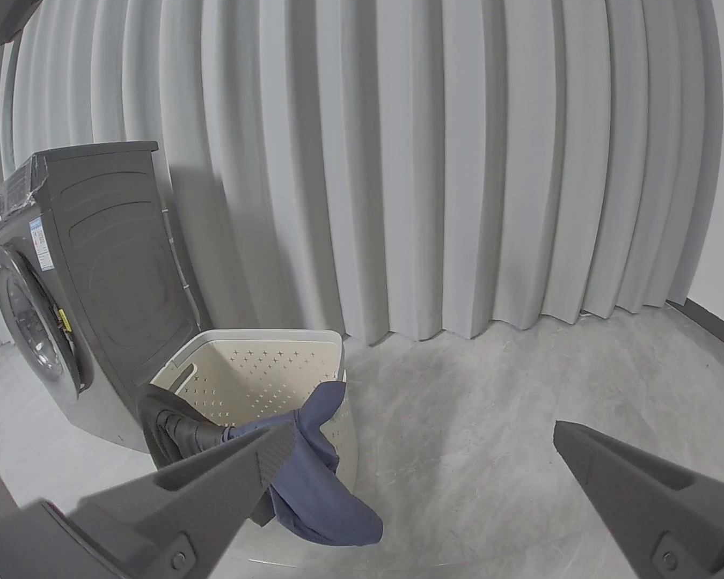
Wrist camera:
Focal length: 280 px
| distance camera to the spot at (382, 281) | 1024mm |
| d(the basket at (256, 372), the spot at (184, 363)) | 171mm |
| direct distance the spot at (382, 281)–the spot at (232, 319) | 638mm |
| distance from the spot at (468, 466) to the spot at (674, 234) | 1331mm |
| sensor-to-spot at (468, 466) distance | 587mm |
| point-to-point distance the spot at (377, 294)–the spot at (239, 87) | 851mm |
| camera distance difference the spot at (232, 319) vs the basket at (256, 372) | 457mm |
